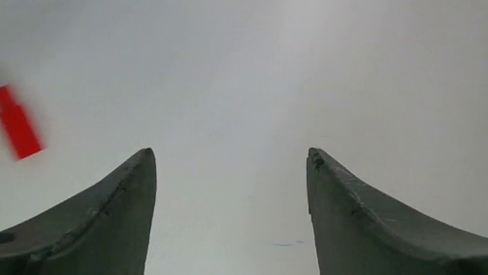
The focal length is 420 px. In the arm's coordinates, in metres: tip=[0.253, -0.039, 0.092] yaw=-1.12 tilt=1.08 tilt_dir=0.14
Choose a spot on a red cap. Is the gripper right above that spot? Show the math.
Red cap: at (16, 122)
Spot straight below the gripper: (155, 157)
Offset right in the image ~ -0.068 m
Offset up in the image ~ 0.016 m
Image right, in the arm's axes = (cos(yaw), sin(yaw)) = (cos(-1.12), sin(-1.12)) = (0.436, -0.900)
Image up, in the arm's axes = (-sin(yaw), cos(yaw)) = (0.900, 0.436)
Move = offset right * image right + offset up * image up = -0.068 * (0.436, -0.900) + 0.016 * (0.900, 0.436) = (-0.015, 0.068) m
New position = tip + move = (0.253, -0.039) + (-0.015, 0.068) = (0.238, 0.029) m
Distance to move = sqrt((-0.015)**2 + 0.068**2) = 0.070 m
Lined up (within 0.02 m)? 0.070 >= 0.02, so no
